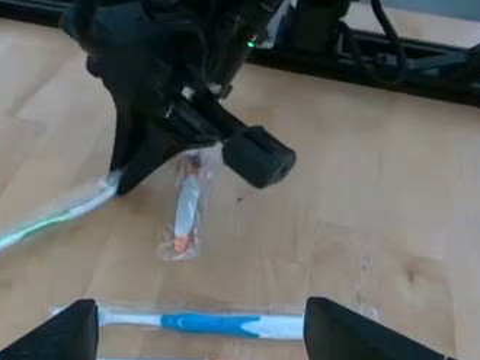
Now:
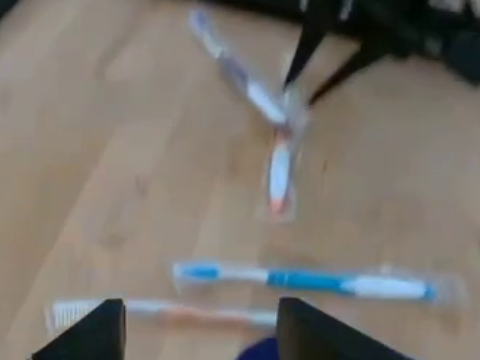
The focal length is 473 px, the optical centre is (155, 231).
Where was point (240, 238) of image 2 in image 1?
[138, 279]
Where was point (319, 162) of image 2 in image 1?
[233, 194]
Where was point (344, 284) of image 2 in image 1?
[245, 325]
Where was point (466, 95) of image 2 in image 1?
[398, 118]
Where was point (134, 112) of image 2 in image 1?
[42, 152]
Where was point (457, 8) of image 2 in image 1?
[387, 32]
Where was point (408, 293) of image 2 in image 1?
hidden
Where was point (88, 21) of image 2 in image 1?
[8, 64]
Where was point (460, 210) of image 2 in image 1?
[386, 239]
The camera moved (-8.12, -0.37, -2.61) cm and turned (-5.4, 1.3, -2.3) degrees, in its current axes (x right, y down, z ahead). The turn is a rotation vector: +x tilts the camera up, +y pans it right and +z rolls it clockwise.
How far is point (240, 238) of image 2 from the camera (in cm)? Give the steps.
Match in image 1: (138, 279)
Lens distortion: small
With the camera's turn undone = (138, 279) rotated by (5.4, -1.3, 2.3) degrees = (126, 233)
Disparity in x = 126 − 240 = -114 px
Pixels from centre = 126 − 155 = -29 px
Depth = (focal length × move right − pixels from centre × move ahead) ÷ disparity = (473 × (-8.12) − (-29) × (-2.61)) ÷ (-114) = (-3840.76 − 75.69) ÷ (-114) = -3916.45 ÷ (-114) = 34.4 cm
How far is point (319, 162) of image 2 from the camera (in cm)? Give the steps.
Match in image 1: (233, 194)
Lens distortion: small
With the camera's turn undone = (233, 194) rotated by (5.4, -1.3, 2.3) degrees = (225, 152)
Disparity in x = 225 − 319 = -94 px
Pixels from centre = 225 − 155 = 70 px
Depth = (focal length × move right − pixels from centre × move ahead) ÷ disparity = (473 × (-8.12) − 70 × (-2.61)) ÷ (-94) = (-3840.76 − (-182.7)) ÷ (-94) = -3658.06 ÷ (-94) = 38.9 cm
